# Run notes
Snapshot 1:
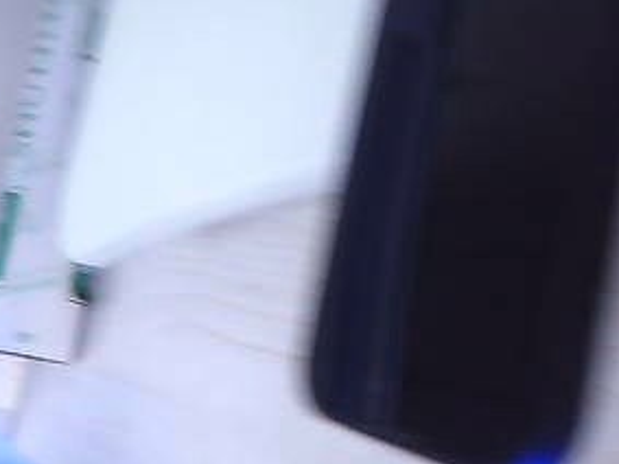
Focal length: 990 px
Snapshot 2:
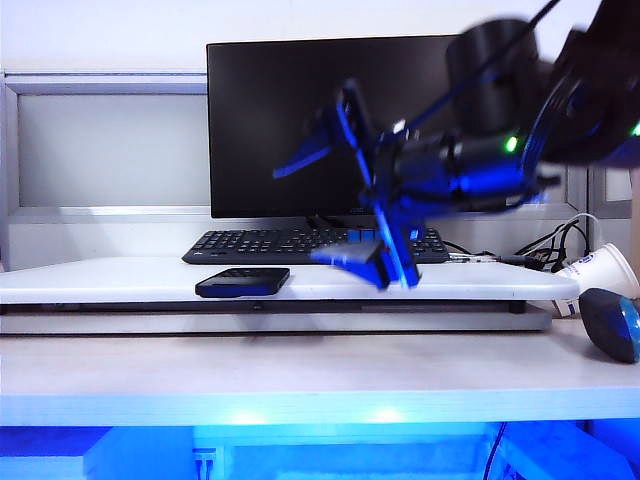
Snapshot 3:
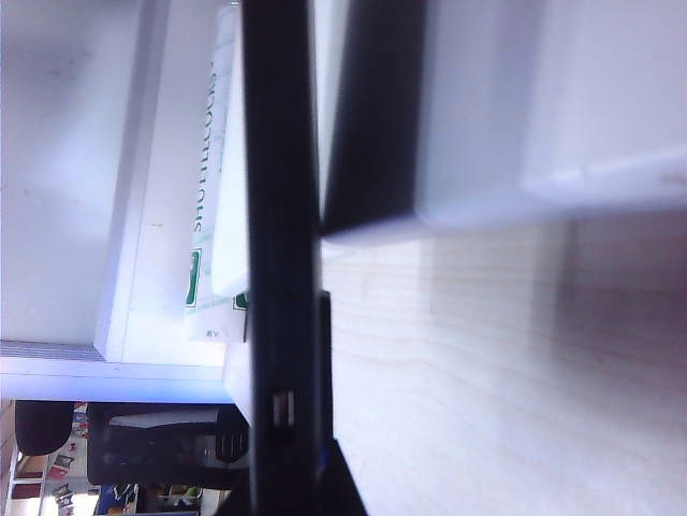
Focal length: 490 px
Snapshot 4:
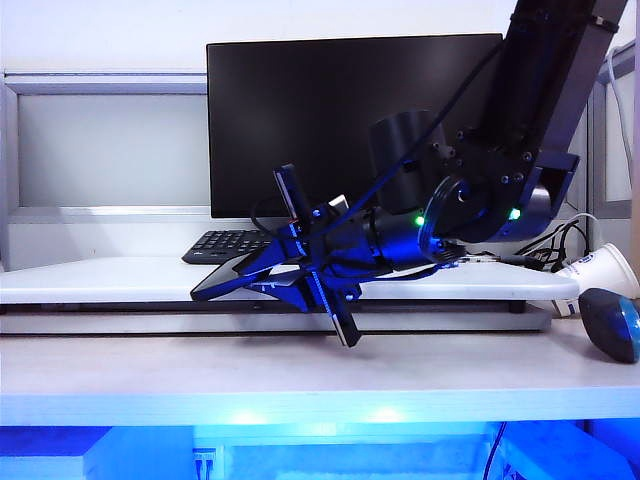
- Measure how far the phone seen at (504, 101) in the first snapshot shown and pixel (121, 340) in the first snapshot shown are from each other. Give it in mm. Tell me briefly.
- Around 394mm.
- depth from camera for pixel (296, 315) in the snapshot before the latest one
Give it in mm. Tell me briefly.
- Roughly 81mm.
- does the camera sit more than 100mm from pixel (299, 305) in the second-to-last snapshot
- no
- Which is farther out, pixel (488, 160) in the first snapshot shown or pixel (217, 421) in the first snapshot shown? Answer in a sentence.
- Pixel (217, 421) in the first snapshot shown is the more distant one.
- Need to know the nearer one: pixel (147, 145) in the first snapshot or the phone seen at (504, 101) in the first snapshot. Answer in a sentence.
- The phone seen at (504, 101) in the first snapshot is the nearer one.
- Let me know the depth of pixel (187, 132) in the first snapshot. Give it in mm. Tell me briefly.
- Maybe 380mm.
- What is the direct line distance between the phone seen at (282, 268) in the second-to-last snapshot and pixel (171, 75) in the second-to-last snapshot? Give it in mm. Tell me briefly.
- About 619mm.
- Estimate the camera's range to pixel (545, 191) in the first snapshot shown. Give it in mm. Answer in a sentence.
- It's 172mm away.
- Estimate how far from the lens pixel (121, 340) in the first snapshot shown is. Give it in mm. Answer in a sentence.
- The camera is 548mm from pixel (121, 340) in the first snapshot shown.
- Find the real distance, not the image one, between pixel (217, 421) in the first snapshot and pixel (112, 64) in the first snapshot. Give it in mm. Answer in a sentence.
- My estimate is 195mm.
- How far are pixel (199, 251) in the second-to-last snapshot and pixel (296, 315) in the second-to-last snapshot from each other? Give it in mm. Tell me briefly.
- Looks like 461mm.
